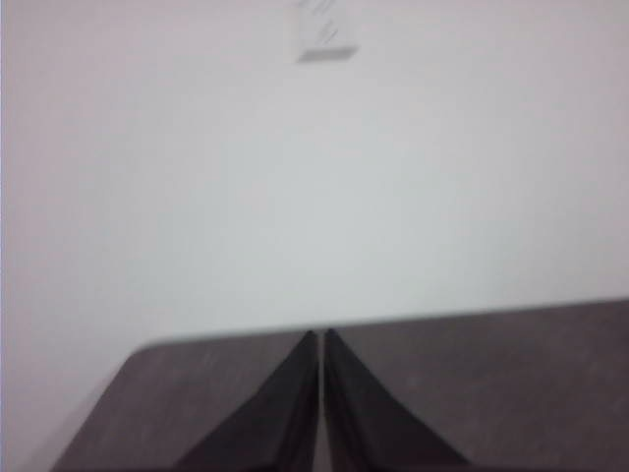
Question: which of pixel (x=543, y=439) and pixel (x=129, y=328) does the camera see from farther away
A. pixel (x=129, y=328) B. pixel (x=543, y=439)
Answer: A.

Question: Tell me the distance between the camera and pixel (x=369, y=435).
A. 0.021 meters B. 0.074 meters C. 0.049 meters D. 0.032 meters
Answer: B.

Question: Can you tell me which is farther away, pixel (x=564, y=129) or pixel (x=8, y=29)?
A. pixel (x=564, y=129) B. pixel (x=8, y=29)
Answer: A.

Question: Estimate how far from the lens pixel (x=282, y=253) is.
A. 1.452 meters B. 0.743 meters
Answer: B.

